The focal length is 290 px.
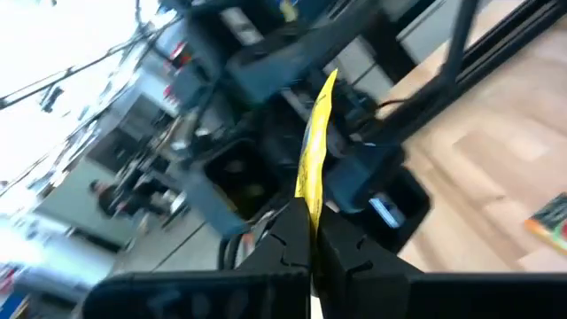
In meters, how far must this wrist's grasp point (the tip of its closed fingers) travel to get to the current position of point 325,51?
0.078

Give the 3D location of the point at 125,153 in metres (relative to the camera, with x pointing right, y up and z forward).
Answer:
(-2.444, 0.128, 4.338)

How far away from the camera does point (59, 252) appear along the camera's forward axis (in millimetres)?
4232

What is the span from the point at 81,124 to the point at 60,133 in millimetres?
289

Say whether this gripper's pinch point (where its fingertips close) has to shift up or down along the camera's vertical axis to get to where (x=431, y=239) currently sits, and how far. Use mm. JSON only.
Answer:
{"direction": "down", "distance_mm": 88}

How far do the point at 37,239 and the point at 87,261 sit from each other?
2.395 ft

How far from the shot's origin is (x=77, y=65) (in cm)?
398.7

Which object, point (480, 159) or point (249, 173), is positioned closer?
point (249, 173)

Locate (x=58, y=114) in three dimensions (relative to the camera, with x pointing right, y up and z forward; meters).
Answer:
(-3.277, 0.681, 4.078)

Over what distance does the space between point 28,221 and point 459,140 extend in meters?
5.544

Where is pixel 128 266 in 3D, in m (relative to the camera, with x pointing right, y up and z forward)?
(-2.659, -1.752, 4.787)

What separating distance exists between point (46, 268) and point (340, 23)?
17.975 ft

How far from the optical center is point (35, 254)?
4.063 meters

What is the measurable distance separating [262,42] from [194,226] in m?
3.797

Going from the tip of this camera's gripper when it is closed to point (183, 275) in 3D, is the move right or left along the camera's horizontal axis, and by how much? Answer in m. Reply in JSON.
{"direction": "left", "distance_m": 0.023}

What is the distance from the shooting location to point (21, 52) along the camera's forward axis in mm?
3565

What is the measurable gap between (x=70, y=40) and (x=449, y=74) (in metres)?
4.867

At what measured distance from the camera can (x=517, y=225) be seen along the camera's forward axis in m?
0.327

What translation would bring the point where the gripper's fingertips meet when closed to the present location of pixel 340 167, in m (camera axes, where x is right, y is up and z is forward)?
(0.021, 0.016, 0.054)

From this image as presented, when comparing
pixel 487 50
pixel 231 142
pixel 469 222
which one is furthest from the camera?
pixel 487 50

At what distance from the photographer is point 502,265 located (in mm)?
316

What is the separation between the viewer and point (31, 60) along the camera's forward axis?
365.8cm

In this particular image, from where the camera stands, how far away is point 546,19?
447 mm

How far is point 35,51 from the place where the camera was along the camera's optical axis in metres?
3.649

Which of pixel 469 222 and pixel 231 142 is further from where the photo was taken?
pixel 469 222

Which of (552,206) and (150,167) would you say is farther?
(150,167)

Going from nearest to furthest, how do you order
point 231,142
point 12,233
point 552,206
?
point 231,142 → point 552,206 → point 12,233
